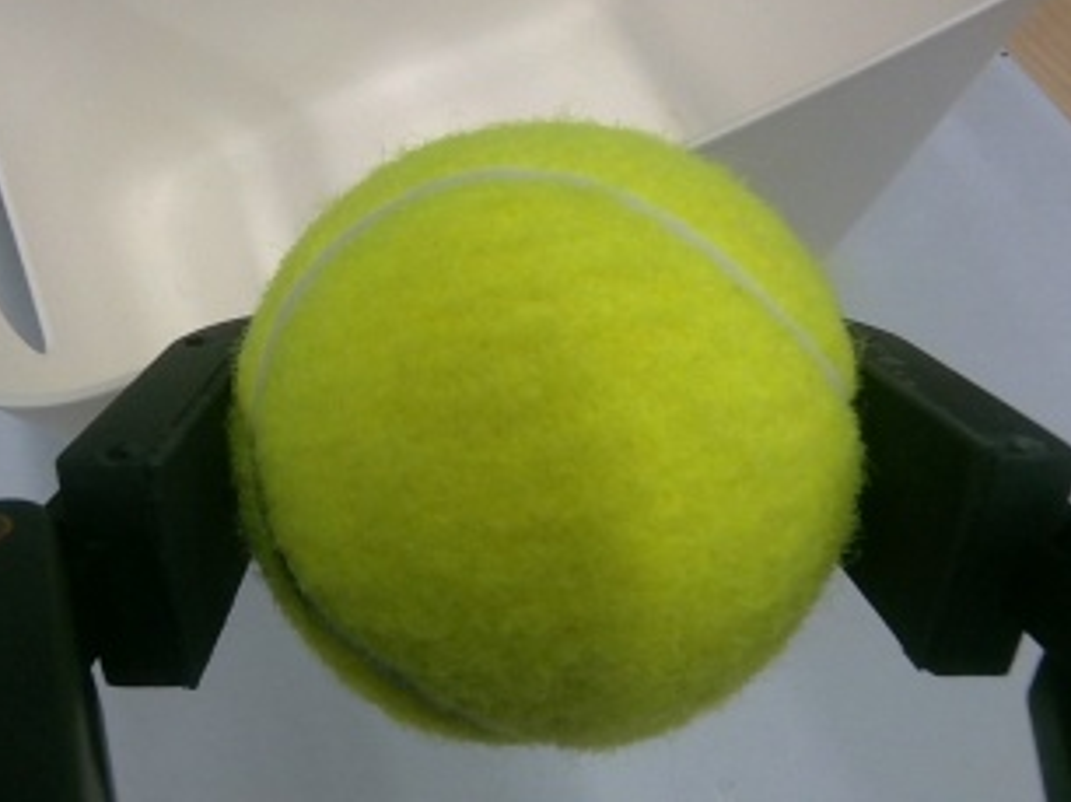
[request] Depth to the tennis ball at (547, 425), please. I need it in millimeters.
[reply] About 68 mm
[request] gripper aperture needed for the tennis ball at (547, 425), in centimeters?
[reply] About 6.7 cm
